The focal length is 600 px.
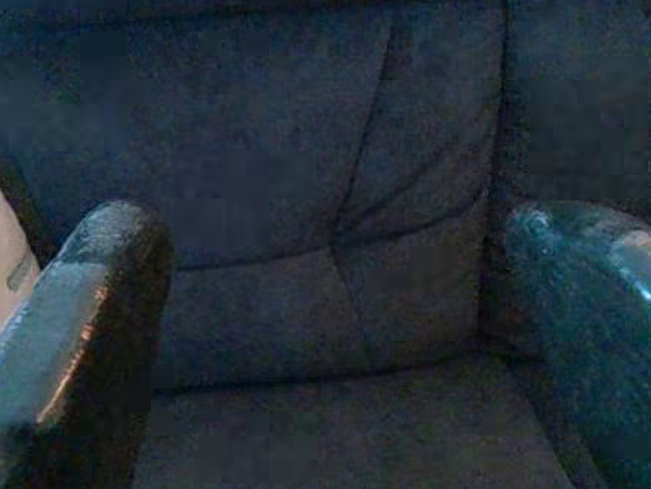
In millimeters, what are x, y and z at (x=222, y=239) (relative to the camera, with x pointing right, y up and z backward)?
(-82, 4, -462)

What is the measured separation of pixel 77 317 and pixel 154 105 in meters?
0.390

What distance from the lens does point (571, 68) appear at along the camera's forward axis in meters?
0.470

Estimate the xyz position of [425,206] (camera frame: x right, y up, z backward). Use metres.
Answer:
(0.079, 0.031, -0.490)

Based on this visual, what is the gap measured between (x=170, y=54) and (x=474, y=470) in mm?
390

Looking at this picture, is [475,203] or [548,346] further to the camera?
[475,203]

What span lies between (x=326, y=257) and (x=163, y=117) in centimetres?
16.9

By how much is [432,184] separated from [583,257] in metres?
0.407

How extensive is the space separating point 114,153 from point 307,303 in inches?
7.66

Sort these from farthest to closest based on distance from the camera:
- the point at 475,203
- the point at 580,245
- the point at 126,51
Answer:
the point at 475,203 > the point at 126,51 > the point at 580,245

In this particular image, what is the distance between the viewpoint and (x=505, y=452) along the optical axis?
1.634 ft

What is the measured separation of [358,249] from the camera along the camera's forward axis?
0.491 meters

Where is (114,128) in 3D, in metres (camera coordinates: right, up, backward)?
(-0.156, 0.086, -0.423)

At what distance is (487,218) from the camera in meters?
0.512

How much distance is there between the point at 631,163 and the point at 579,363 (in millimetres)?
461

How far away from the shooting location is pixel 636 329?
0.239ft

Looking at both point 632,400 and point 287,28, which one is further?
point 287,28

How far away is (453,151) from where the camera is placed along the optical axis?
0.478m

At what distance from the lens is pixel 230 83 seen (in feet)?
1.407

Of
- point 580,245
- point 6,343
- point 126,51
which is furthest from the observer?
point 126,51

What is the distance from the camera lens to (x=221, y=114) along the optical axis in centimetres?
43.2

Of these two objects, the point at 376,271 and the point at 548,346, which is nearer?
the point at 548,346

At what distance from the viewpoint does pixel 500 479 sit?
47.6 cm
